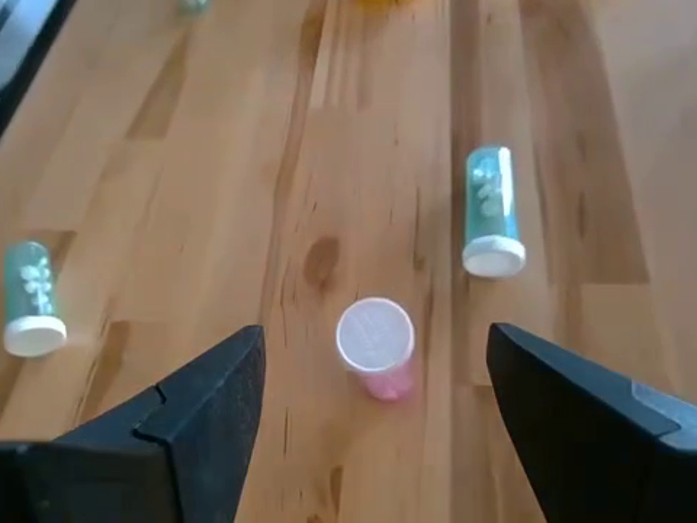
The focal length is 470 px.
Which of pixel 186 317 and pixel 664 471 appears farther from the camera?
pixel 186 317

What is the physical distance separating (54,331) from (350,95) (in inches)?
8.42

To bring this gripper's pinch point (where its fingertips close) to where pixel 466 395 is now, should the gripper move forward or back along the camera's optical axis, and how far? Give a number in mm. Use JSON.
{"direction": "forward", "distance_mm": 93}

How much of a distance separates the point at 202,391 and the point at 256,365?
0.075ft

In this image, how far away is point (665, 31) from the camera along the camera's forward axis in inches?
11.04

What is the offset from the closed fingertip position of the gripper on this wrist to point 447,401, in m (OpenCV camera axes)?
(0.034, 0.041, 0.093)

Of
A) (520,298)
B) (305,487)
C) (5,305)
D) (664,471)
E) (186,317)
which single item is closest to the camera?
(664,471)

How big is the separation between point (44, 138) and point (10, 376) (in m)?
0.170

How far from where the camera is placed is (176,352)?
0.758 ft

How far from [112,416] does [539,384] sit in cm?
7.0

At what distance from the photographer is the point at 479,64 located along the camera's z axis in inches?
11.45

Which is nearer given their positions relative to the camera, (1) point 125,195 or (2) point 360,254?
(2) point 360,254

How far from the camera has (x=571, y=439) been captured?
76mm

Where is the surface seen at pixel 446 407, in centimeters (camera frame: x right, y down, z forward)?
(4.2, 6.2, 20.1)

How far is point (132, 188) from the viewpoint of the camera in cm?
28.6

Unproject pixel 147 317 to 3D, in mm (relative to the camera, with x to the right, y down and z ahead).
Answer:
(-105, 29, 242)

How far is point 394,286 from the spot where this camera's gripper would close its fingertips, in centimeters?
12.2

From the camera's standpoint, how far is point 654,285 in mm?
212

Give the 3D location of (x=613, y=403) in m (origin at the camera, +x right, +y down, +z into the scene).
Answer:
(0.039, 0.021, 0.069)

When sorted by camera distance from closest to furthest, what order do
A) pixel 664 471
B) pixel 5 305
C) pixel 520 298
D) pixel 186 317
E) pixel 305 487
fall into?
pixel 664 471, pixel 305 487, pixel 520 298, pixel 186 317, pixel 5 305

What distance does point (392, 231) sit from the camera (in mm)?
245

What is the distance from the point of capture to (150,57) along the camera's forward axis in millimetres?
343

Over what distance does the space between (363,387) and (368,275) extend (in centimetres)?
5.5

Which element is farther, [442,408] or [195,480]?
[442,408]

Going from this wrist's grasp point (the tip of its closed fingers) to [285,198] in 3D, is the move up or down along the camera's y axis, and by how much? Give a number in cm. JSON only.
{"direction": "up", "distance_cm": 5.4}

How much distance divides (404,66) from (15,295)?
25.9cm

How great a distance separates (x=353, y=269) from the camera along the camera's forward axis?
0.238m
